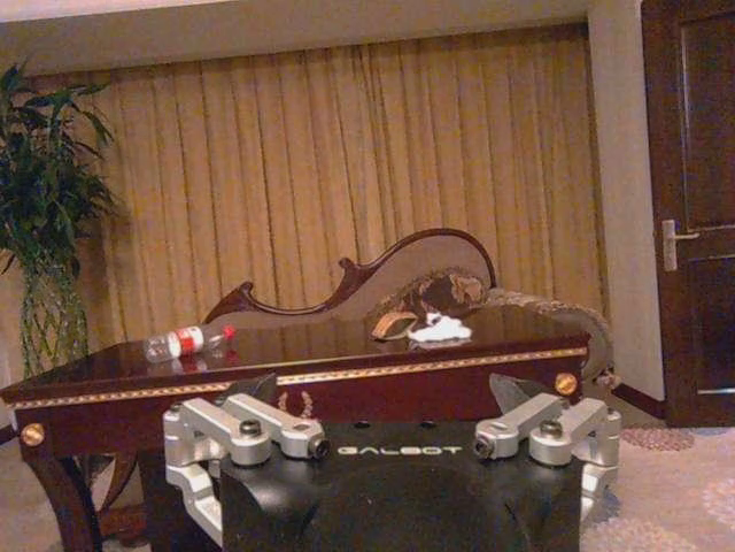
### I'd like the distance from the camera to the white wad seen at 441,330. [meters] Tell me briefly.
About 0.96 m.

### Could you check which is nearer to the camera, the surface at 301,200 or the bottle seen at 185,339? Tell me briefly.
Pretty sure it's the bottle seen at 185,339.

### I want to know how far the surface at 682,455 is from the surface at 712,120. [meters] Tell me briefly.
Straight line: 1.49 m.

